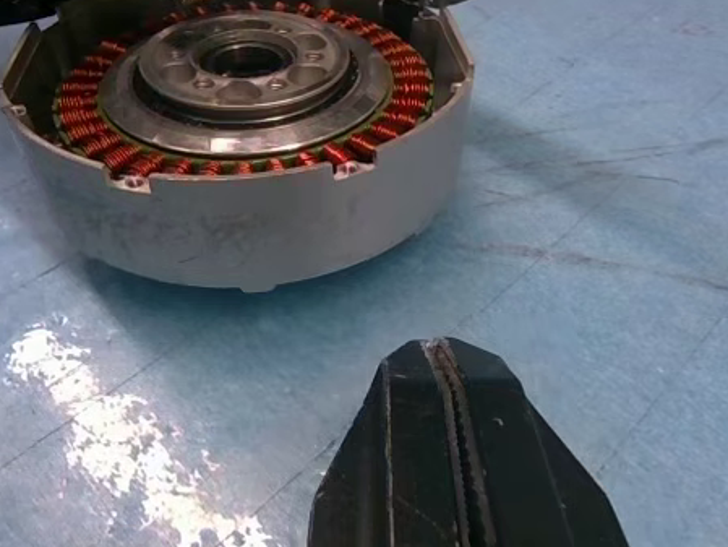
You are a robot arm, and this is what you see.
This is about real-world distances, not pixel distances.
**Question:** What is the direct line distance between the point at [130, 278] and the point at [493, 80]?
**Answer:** 115 millimetres.

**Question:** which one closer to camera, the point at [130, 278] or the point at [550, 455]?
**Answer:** The point at [550, 455].

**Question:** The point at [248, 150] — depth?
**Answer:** 117 millimetres.

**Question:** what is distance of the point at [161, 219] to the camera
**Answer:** 103 millimetres.

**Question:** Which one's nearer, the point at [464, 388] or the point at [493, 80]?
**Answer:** The point at [464, 388].

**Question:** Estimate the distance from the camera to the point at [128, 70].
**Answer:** 133 millimetres.

